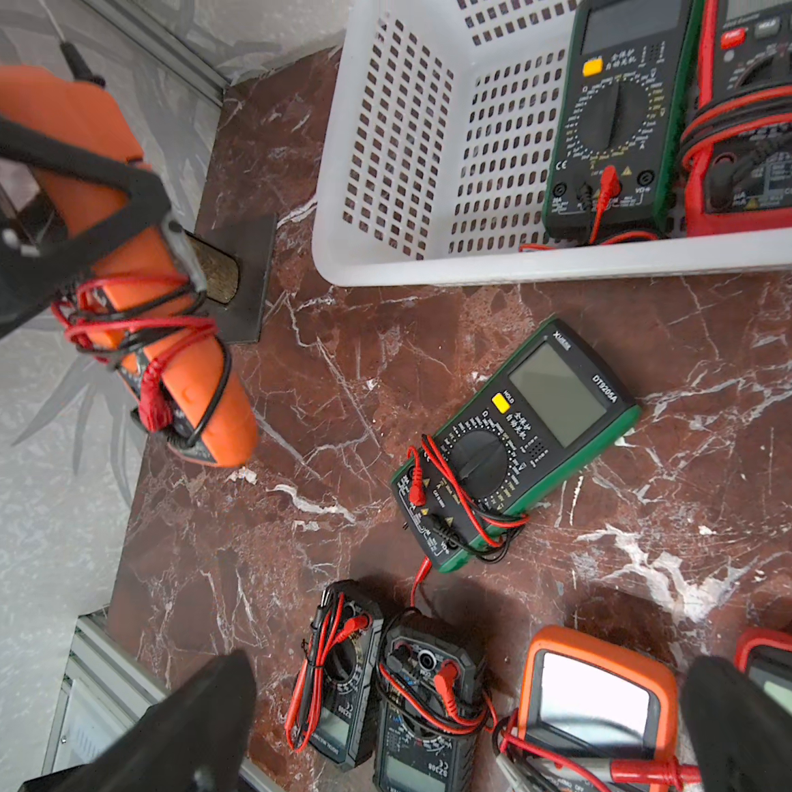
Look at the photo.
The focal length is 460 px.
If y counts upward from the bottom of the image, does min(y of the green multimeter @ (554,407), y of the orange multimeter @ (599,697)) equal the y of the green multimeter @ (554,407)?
no
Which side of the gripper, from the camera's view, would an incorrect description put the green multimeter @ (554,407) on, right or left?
left
